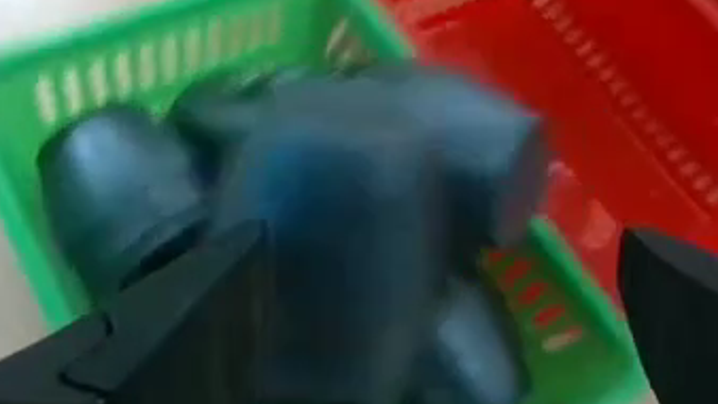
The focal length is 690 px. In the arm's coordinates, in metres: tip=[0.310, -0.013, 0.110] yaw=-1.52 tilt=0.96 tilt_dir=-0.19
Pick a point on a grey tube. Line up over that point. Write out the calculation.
Grey tube: at (334, 222)
Going straight down, the gripper lands at: (395, 301)
Offset right in the picture ≈ -0.014 m
Offset up in the picture ≈ 0.011 m
Picture right, in the arm's axes = (cos(yaw), sin(yaw)) = (cos(-1.52), sin(-1.52)) = (0.051, -0.999)
Picture up, in the arm's axes = (-sin(yaw), cos(yaw)) = (0.999, 0.051)
Move = offset right · picture right + offset up · picture up = -0.014 · (0.051, -0.999) + 0.011 · (0.999, 0.051) = (0.010, 0.015) m
Target = tip + move = (0.310, -0.013) + (0.010, 0.015) = (0.320, 0.002) m
Distance to move = √(0.010² + 0.015²) = 0.018 m
Lined up before the move (within 0.02 m)? 0.018 < 0.02, so yes
